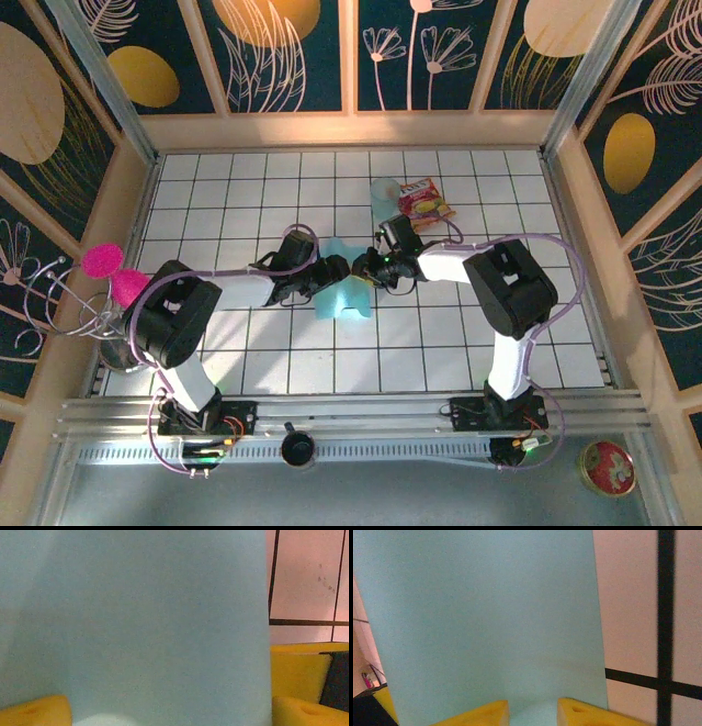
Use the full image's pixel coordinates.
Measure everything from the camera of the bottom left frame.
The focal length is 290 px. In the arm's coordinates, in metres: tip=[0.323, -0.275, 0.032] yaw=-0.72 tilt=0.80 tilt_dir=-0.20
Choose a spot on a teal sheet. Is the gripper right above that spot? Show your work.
Teal sheet: at (151, 594)
Where the gripper would land: (167, 708)
Error right in the image ≈ -0.001 m
Error up in the image ≈ 0.036 m
Image right, in the arm's axes = (cos(yaw), sin(yaw)) = (cos(-0.72), sin(-0.72)) = (0.752, -0.659)
Image up, in the arm's axes = (-sin(yaw), cos(yaw)) = (0.659, 0.752)
Move = error right × image right + error up × image up = -0.001 × (0.752, -0.659) + 0.036 × (0.659, 0.752) = (0.023, 0.028) m
Target = tip + move = (0.323, -0.275) + (0.023, 0.028) = (0.346, -0.247) m
Length of the move = √(0.023² + 0.028²) = 0.036 m
Lined up (within 0.02 m)? 0.036 ≥ 0.02, so no
